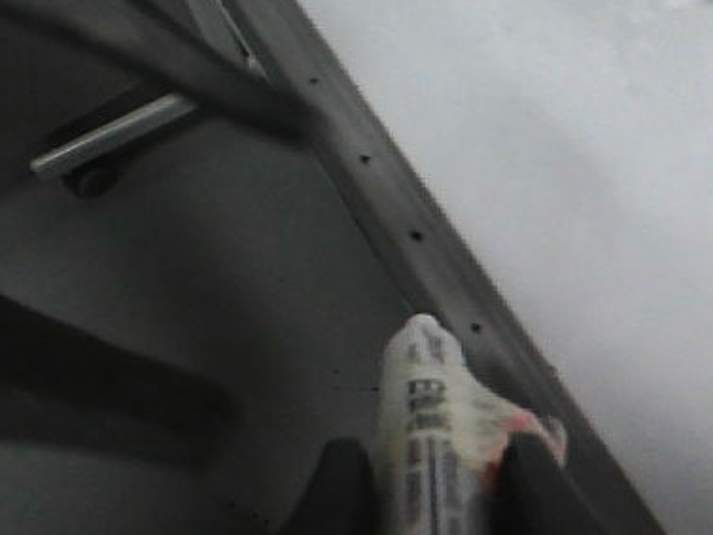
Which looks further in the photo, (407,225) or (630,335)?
(407,225)

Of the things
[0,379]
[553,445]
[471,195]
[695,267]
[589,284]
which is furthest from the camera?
[471,195]

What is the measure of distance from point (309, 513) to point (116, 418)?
0.137 feet

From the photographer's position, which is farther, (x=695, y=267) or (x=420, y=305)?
(x=420, y=305)

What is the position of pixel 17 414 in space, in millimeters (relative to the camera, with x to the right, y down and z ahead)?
(-43, 19, 123)

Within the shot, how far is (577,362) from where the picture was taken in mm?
230

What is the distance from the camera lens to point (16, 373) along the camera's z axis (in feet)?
0.403

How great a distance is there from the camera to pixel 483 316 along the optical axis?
0.249 metres

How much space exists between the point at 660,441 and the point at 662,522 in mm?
19

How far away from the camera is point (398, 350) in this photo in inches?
6.07

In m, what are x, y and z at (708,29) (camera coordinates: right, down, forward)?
(0.079, -0.053, 0.202)

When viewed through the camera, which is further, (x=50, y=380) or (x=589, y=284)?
(x=589, y=284)

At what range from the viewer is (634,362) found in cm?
21.9

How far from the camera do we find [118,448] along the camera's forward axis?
129 mm

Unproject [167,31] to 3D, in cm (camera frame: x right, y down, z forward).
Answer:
(-2.3, -3.0, 11.8)

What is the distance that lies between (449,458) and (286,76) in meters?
0.208

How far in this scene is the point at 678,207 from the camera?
20.9 cm

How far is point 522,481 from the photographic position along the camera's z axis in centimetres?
9.9

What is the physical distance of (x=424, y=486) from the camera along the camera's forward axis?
108mm

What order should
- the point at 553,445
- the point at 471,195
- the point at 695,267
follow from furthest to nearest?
1. the point at 471,195
2. the point at 695,267
3. the point at 553,445

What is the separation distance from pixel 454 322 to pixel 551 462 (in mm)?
149
